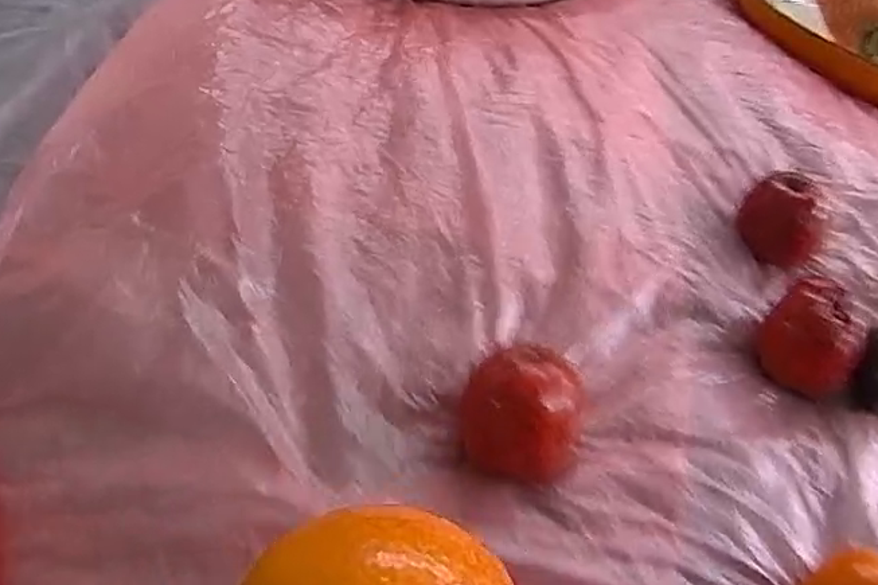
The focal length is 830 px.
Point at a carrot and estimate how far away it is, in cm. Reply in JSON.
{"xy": [866, 7], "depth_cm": 32.8}
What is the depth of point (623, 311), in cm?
23.2
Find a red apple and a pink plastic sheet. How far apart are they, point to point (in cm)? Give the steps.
Red apple: pixel (522, 408), depth ≈ 18.9 cm
Pink plastic sheet: pixel (312, 190), depth ≈ 23.7 cm
Difference in the image plane ≈ 8.2 cm
Depth difference = 23.7 - 18.9 = 4.8 cm
Straight-line distance = √(difference in the image plane² + depth difference²) = √(8.2² + 4.8²) = 9.5 cm
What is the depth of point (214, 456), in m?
0.196
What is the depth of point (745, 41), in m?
0.338
